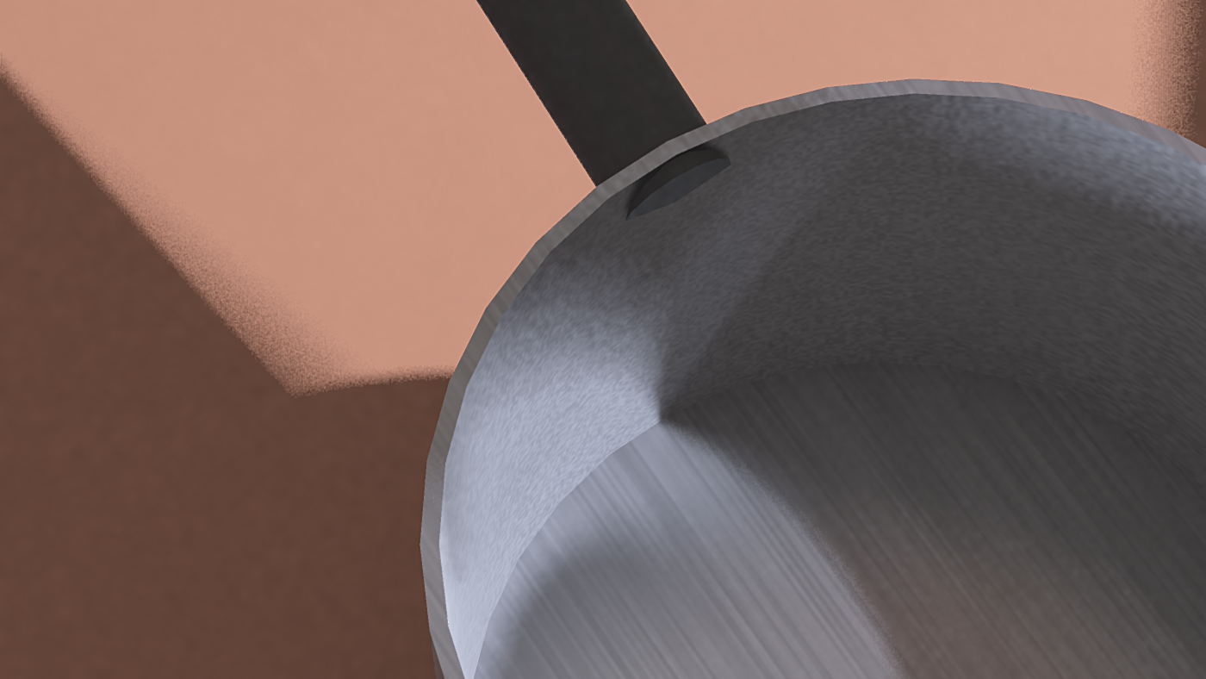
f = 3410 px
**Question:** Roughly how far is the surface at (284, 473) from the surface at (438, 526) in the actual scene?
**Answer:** It comes to 11.5 centimetres.

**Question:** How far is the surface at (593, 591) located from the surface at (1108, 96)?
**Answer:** Close to 15.4 centimetres.

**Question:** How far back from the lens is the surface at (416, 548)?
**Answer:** I'd say 64.1 centimetres.

